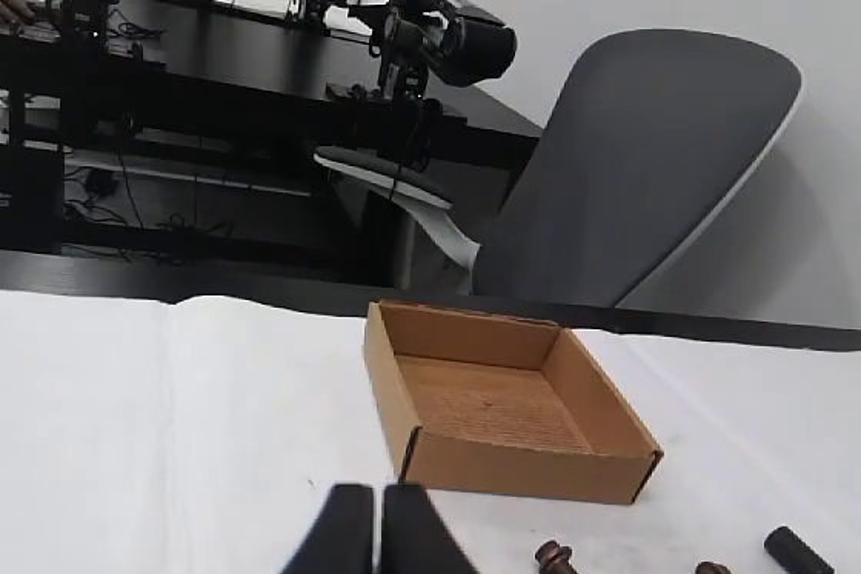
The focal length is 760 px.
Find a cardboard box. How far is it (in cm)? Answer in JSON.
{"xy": [497, 403], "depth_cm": 51.8}
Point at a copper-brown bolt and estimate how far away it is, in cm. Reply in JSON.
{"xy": [551, 554], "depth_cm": 37.6}
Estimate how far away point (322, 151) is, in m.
1.262
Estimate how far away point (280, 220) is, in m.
2.458
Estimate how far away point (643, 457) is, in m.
0.433
